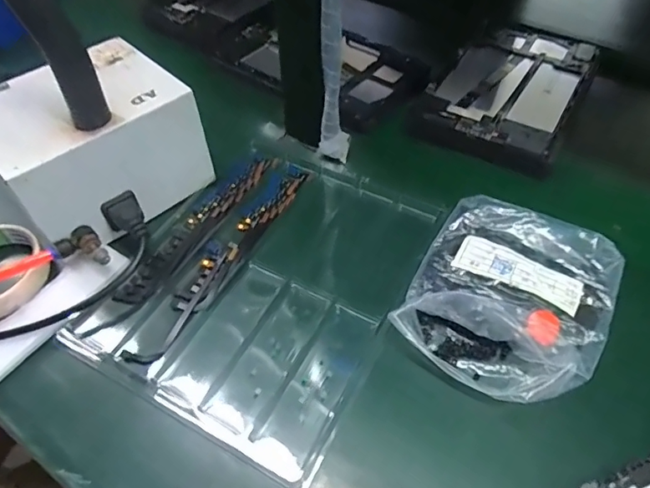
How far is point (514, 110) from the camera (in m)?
0.541
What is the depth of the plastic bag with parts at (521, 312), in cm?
37.5
